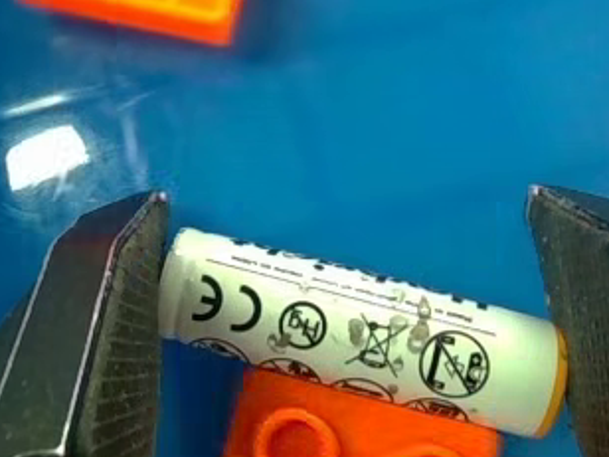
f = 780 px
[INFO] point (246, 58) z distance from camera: 4.4 inches
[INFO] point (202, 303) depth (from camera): 3.8 inches
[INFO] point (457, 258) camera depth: 4.5 inches
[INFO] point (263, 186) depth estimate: 4.4 inches
